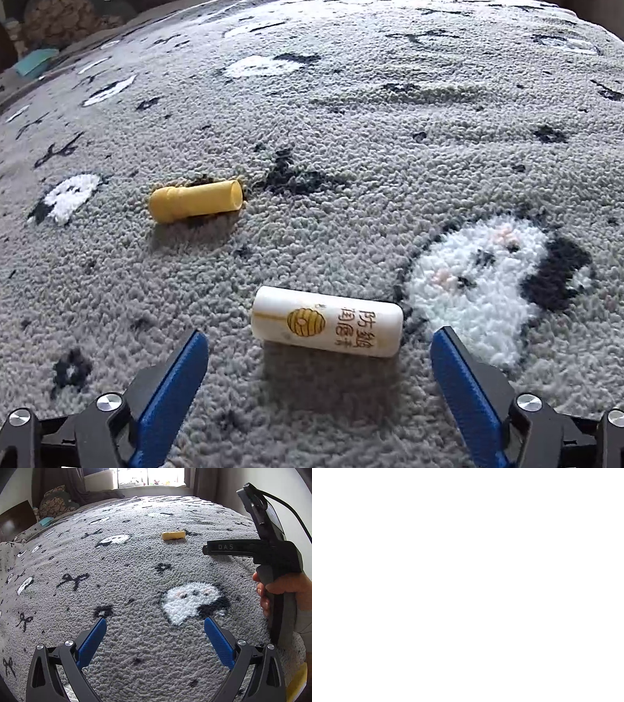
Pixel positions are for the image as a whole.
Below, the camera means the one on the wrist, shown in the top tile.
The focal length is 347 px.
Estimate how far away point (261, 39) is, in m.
0.381
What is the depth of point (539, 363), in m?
0.107
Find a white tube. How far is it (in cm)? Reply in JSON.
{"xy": [326, 328], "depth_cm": 11.5}
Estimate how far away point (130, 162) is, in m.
0.243
